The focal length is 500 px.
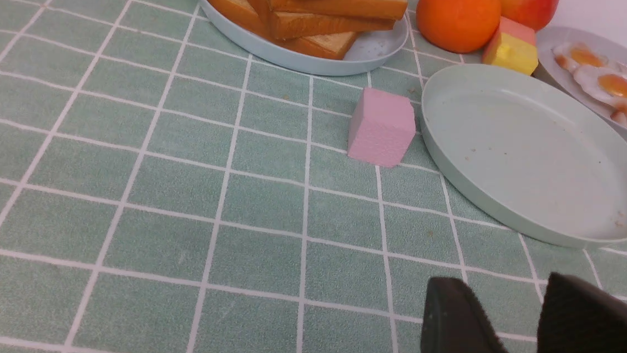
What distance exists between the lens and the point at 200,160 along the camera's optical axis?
287 mm

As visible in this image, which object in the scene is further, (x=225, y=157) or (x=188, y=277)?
(x=225, y=157)

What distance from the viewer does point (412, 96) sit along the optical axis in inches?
15.92

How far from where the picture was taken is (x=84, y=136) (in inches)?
10.78

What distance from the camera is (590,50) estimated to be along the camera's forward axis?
560 mm

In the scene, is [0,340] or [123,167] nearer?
[0,340]

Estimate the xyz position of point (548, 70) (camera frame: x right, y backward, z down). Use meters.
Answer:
(0.222, -0.479, -0.100)

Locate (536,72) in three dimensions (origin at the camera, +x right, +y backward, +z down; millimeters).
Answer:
(216, -492, -101)

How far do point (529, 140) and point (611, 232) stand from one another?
0.093 meters

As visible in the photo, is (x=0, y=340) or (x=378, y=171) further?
(x=378, y=171)

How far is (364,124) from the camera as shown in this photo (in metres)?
0.312

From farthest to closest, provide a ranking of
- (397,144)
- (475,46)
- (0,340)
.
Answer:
(475,46)
(397,144)
(0,340)

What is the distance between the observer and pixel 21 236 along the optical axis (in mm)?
221

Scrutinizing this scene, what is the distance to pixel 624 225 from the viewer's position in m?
0.357

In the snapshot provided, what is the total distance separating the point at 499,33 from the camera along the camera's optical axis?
1.505ft

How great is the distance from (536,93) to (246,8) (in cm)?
25.8

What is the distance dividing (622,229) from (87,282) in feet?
1.116

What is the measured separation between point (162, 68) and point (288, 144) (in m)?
0.101

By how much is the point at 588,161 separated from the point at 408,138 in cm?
18.6

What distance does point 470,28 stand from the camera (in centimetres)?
45.4

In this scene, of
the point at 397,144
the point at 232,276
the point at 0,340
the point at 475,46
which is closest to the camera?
the point at 0,340

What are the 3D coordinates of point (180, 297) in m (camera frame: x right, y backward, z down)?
(-0.060, -0.223, 0.054)

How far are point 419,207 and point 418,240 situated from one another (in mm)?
29
